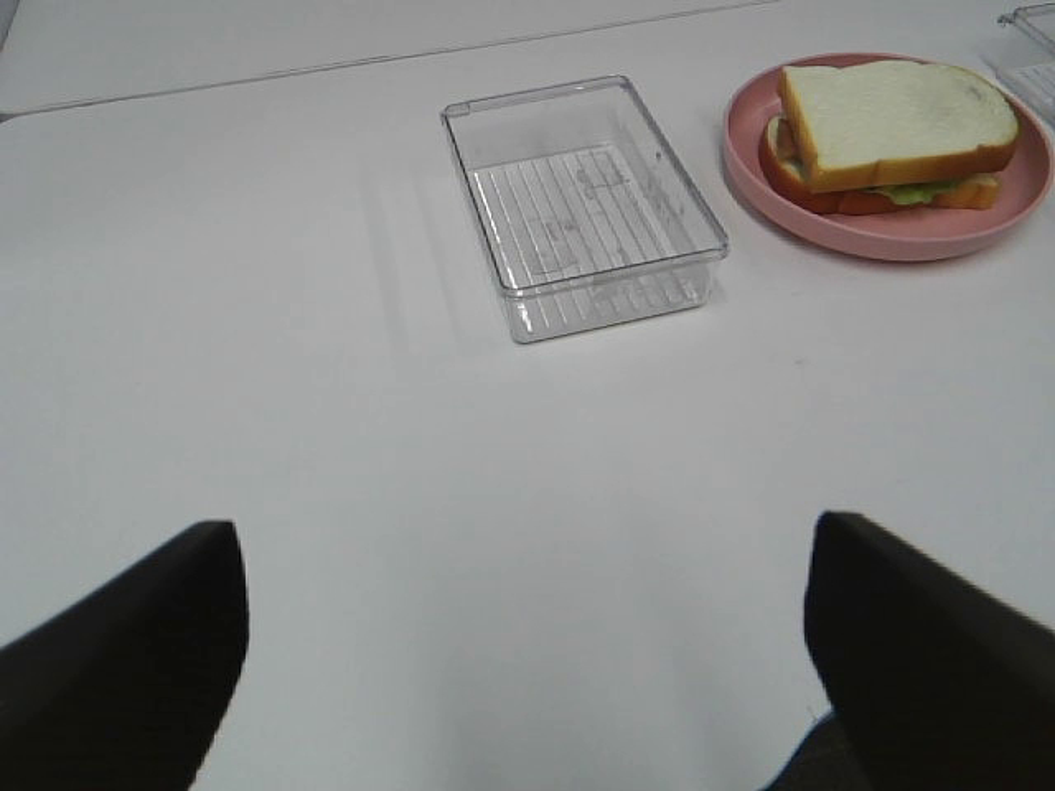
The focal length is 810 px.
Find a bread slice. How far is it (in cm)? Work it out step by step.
Position in the image: (881, 122)
Opposite edges: (792, 130), (1014, 115)
Span in the image = sqrt((1014 - 792)**2 + (130 - 115)**2) = 223 px
True span ~ 13.6 cm
Depth = focal length * true span / span in the image = 810 * 13.6 / 223 = 49.4 cm
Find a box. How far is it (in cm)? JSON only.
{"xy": [599, 231], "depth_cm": 53.9}
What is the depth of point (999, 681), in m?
0.078
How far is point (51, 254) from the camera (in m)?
0.539
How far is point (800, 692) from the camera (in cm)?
34.4
